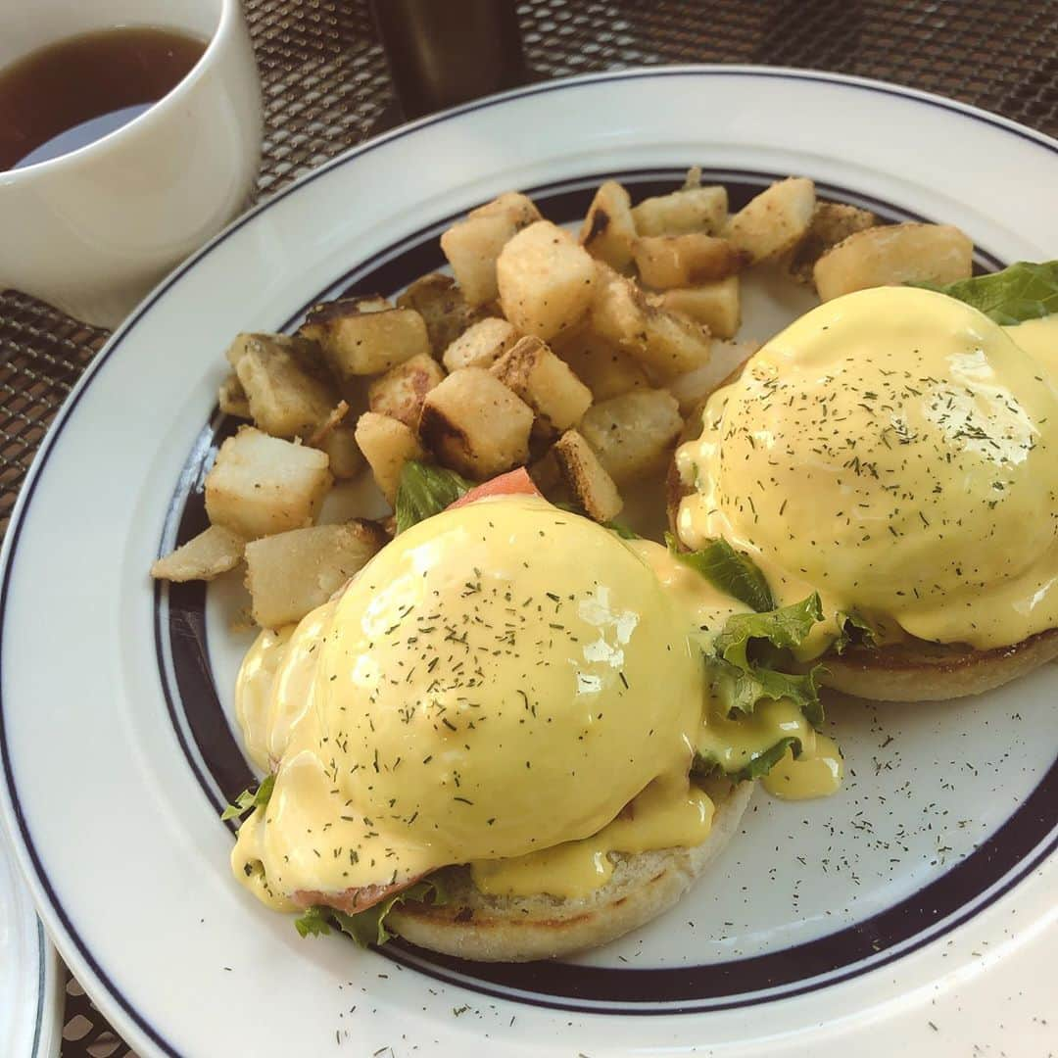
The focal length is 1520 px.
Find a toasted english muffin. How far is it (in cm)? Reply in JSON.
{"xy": [560, 915], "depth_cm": 27.5}
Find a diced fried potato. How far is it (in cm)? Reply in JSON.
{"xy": [895, 259], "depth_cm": 34.2}
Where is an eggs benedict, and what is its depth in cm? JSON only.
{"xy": [503, 738], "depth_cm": 26.3}
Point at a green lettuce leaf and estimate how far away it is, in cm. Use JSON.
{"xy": [369, 917], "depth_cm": 27.3}
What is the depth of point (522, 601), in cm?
26.9
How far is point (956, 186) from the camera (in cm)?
36.1
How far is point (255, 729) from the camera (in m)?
0.310
